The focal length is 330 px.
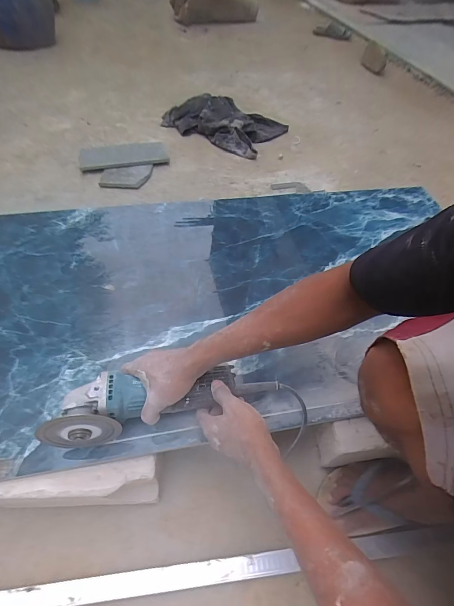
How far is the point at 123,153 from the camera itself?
3.694 feet

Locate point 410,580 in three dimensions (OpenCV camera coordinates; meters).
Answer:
(0.268, 0.405, 0.482)

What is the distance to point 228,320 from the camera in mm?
633

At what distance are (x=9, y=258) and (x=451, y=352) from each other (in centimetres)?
78.9

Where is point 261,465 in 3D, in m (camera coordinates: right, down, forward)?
(0.039, 0.183, 0.371)

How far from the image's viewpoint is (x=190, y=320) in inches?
24.59

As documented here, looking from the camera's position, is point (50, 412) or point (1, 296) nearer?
point (50, 412)

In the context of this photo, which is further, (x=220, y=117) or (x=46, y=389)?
(x=220, y=117)

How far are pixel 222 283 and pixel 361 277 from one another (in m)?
0.34

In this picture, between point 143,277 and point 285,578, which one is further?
point 143,277

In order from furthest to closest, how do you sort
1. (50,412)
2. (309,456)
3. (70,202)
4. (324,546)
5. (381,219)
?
1. (70,202)
2. (381,219)
3. (309,456)
4. (50,412)
5. (324,546)

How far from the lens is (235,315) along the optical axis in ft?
2.10

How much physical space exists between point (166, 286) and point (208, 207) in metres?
0.27

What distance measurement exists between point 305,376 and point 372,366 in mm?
294

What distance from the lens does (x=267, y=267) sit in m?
0.72

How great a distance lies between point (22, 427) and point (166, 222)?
50.6 cm

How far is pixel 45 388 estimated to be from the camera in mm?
532

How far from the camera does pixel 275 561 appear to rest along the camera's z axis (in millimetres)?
484

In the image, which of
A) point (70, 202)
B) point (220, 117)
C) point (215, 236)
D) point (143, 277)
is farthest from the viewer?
point (220, 117)

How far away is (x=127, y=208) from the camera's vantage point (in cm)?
81.3

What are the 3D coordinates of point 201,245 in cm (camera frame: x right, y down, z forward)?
(-5.8, -13.0, 74.3)

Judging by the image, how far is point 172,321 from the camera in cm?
62.1

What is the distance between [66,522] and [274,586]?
0.33 metres
